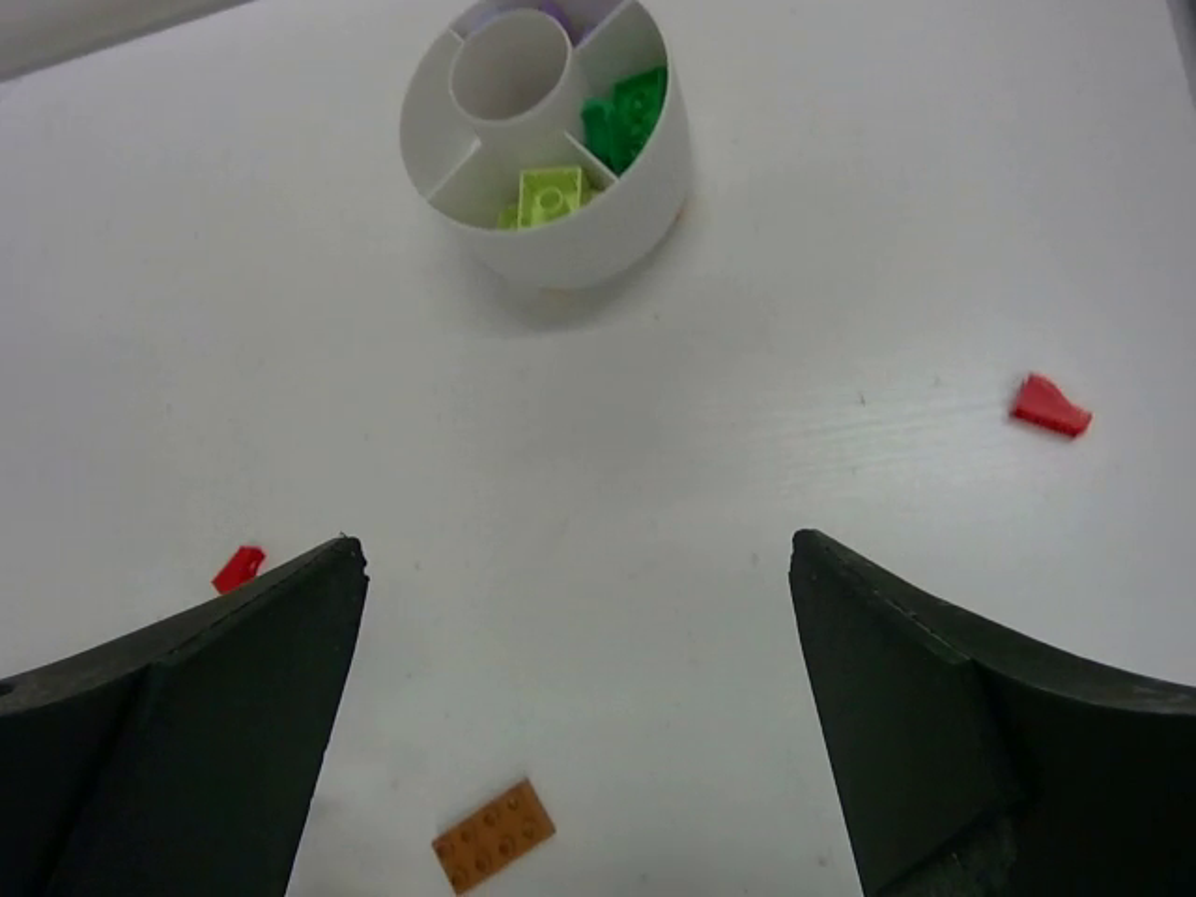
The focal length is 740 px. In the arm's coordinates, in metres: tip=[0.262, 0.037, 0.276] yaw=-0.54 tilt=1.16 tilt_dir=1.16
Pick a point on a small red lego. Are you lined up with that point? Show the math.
Small red lego: at (1039, 406)
Going straight down, the gripper lands at: (735, 613)
Error right in the picture: about 0.154 m
Error up in the picture: about 0.092 m
Picture right, in the arm's axes = (cos(yaw), sin(yaw)) = (cos(-0.54), sin(-0.54)) = (0.858, -0.514)
Picture up, in the arm's axes = (-sin(yaw), cos(yaw)) = (0.514, 0.858)
Move = error right * picture right + error up * picture up = 0.154 * (0.858, -0.514) + 0.092 * (0.514, 0.858) = (0.179, 0.000) m
Goal = tip + move = (0.262, 0.037) + (0.179, 0.000) = (0.441, 0.037) m
Distance to move = sqrt(0.179^2 + 0.000^2) = 0.179 m
Lined up (within 0.02 m)? 0.179 >= 0.02, so no
